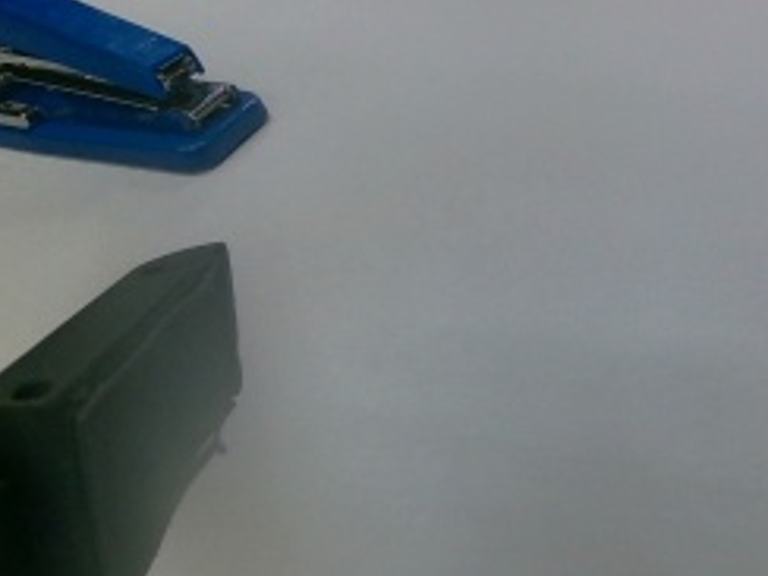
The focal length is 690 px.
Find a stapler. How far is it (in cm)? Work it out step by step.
Pixel: (96, 92)
Edge pixels: (85, 157), (109, 14)
Size in the image = sqrt((109 - 85)^2 + (157 - 14)^2) = 145 px
Real size: about 5.8 cm
Depth = focal length * real size / size in the image = 690 * 5.8 / 145 = 27.6 cm
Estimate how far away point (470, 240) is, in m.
0.221
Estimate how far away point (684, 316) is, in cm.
18.9
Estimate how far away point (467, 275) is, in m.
0.209
